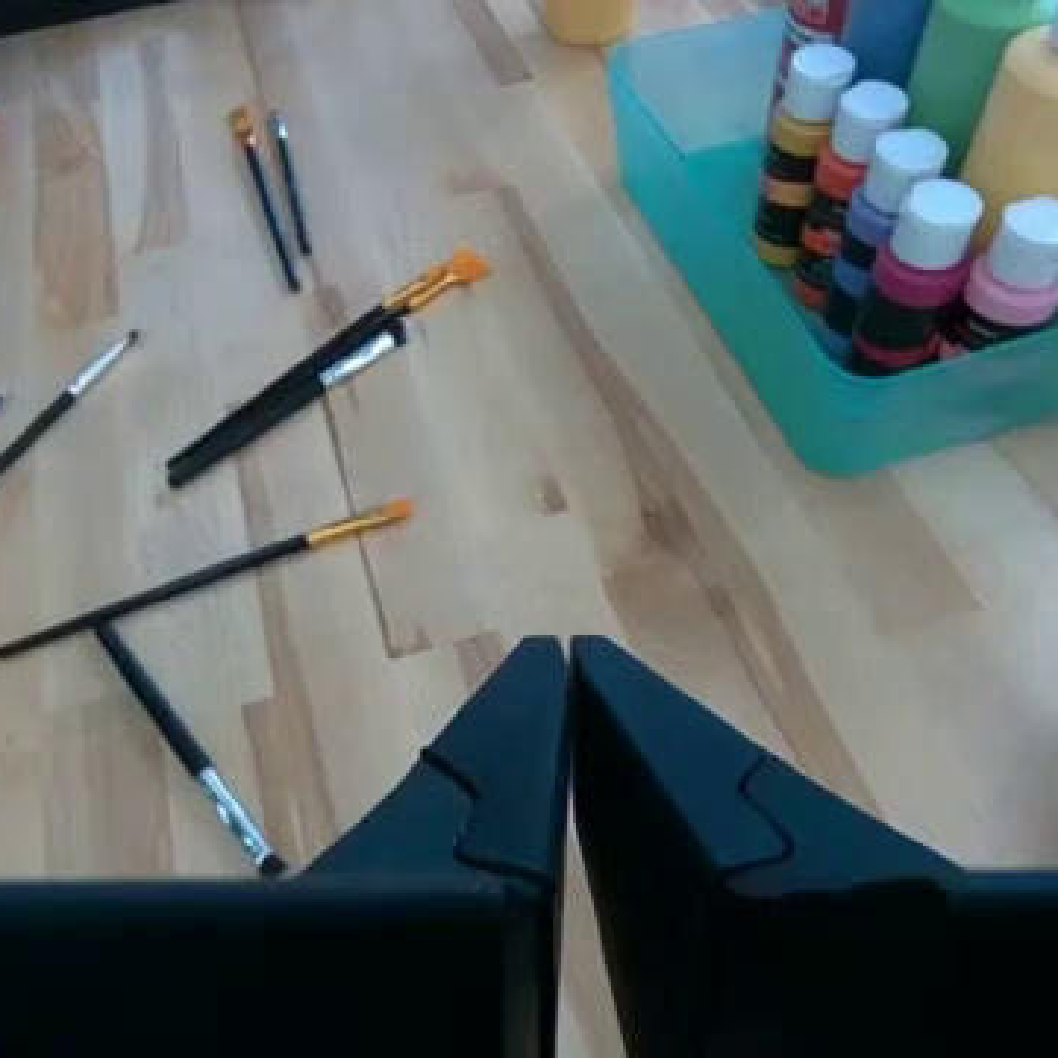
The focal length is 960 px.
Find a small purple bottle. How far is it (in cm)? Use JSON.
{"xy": [906, 151], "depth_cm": 35.9}
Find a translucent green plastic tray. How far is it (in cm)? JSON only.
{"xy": [862, 424], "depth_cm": 36.2}
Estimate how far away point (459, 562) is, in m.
0.381
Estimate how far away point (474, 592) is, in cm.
37.2
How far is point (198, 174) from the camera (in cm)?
54.7
